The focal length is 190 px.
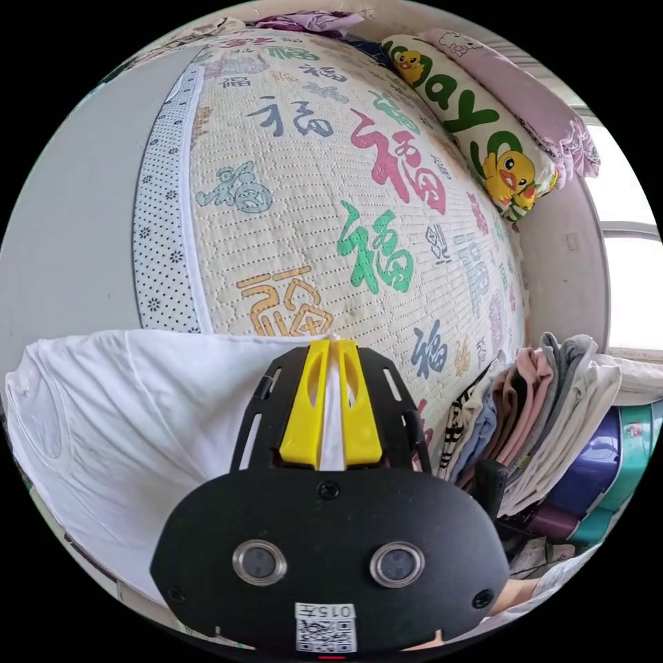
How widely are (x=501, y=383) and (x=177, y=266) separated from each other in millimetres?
424

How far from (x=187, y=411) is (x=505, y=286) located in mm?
751

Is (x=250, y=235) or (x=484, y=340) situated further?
(x=484, y=340)

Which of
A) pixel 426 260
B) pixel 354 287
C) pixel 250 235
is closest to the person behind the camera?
pixel 250 235

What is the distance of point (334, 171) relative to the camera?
16.5 cm

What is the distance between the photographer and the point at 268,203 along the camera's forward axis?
0.140 meters

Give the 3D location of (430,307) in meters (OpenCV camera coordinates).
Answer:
(0.124, -0.040, 0.234)

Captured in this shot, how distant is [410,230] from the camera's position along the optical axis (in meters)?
0.215

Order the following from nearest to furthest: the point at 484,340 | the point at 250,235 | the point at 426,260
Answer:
the point at 250,235, the point at 426,260, the point at 484,340

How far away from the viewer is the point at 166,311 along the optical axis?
0.106 m

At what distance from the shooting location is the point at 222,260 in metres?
0.127

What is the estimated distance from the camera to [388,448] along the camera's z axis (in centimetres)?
6.2

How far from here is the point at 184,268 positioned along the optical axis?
4.39 inches

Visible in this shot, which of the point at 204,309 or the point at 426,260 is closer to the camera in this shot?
the point at 204,309

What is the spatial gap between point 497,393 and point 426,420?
0.128 meters

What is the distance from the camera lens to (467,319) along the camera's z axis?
0.946 feet

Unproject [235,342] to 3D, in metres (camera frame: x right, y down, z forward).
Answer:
(-0.074, 0.003, 0.134)

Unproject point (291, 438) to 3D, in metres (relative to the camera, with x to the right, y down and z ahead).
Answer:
(-0.017, 0.037, 0.066)

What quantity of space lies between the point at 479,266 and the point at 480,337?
0.497 feet

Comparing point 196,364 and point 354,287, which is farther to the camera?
point 354,287

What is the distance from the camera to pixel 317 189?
158mm

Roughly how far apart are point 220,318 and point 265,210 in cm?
9.9

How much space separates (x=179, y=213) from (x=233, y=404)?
0.159 meters
